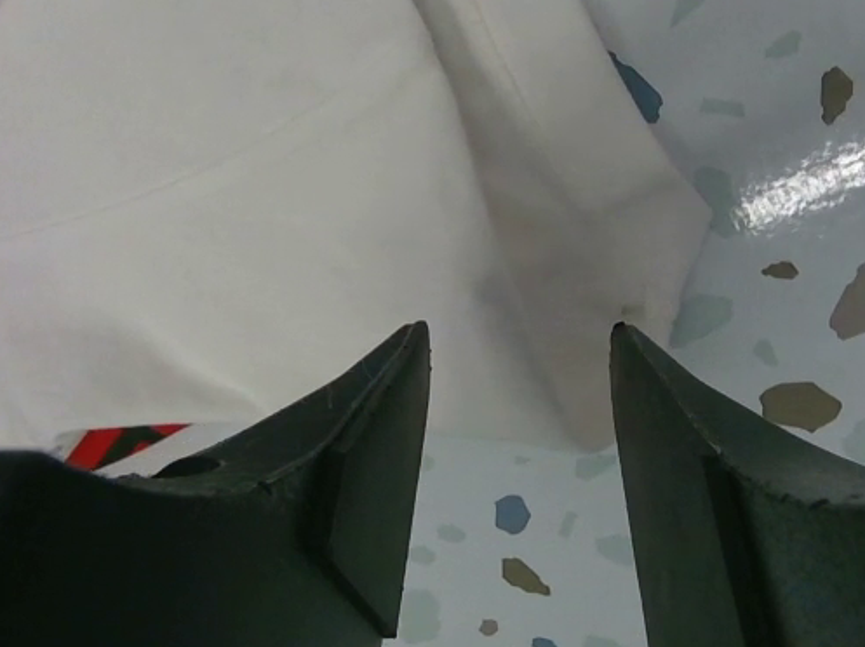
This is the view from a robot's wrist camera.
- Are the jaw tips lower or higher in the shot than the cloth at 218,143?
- In the shot, the jaw tips appear lower than the cloth at 218,143.
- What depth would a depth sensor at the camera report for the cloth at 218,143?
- Maybe 0.197 metres.
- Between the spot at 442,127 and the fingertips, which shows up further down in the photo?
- In the photo, the fingertips appear further down.
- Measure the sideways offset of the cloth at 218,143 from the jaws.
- 0.087 metres left, approximately.
